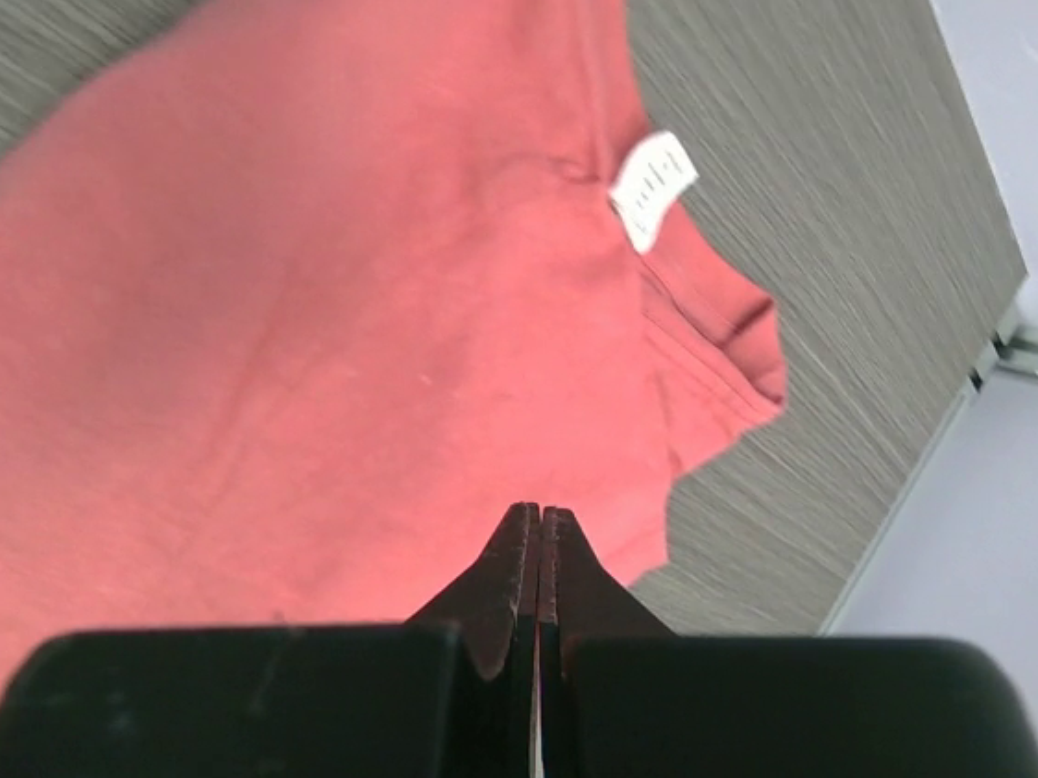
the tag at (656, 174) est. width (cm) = 3
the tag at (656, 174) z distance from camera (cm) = 24
